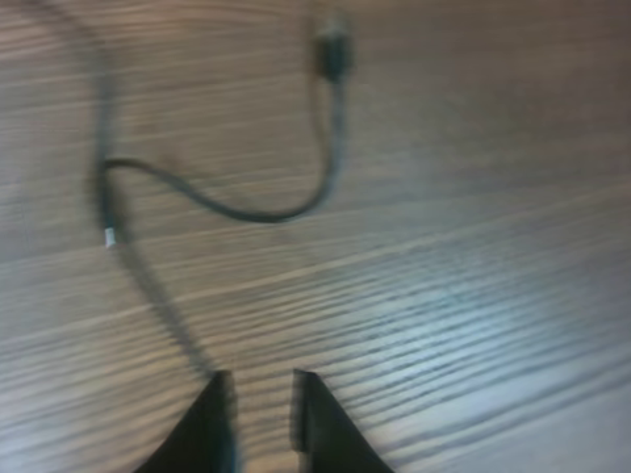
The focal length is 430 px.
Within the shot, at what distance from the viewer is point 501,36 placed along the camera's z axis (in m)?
0.23

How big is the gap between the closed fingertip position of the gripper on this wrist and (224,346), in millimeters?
127

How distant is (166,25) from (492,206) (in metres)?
0.20

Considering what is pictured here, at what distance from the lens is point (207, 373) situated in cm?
21.3

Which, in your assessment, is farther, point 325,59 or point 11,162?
point 325,59

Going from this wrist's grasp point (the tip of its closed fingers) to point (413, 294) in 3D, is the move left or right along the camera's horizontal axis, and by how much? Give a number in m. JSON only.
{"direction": "right", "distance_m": 0.064}

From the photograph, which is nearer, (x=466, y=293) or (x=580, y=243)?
(x=466, y=293)

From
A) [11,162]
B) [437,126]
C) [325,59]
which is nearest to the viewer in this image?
[11,162]

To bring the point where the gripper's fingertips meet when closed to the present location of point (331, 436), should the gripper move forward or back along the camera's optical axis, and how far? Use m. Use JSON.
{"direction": "back", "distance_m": 0.025}

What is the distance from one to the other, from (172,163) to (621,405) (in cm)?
33.8

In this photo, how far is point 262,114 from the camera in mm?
200

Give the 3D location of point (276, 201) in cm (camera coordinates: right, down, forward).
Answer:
(-2.0, -1.7, 21.0)

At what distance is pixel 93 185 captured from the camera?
0.18 meters

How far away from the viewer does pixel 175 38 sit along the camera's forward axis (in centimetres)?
18.2

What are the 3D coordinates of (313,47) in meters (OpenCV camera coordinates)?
(-0.002, -0.090, 0.203)

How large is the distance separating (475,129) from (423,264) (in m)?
0.08

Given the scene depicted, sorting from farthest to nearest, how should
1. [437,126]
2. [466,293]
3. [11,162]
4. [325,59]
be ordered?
[466,293], [437,126], [325,59], [11,162]

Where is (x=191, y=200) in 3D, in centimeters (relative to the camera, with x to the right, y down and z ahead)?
(-5.9, -1.7, 19.6)

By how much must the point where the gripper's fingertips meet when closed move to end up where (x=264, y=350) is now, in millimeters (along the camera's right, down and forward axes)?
(-16, 25, 127)

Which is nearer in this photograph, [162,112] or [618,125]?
[162,112]

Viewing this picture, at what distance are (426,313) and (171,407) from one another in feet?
0.49

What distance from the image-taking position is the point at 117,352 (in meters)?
0.20

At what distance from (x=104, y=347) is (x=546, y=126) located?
0.868 feet

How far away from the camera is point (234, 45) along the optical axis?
191 millimetres

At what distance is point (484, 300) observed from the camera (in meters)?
0.26

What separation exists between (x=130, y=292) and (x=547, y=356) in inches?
10.08

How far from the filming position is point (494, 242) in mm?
257
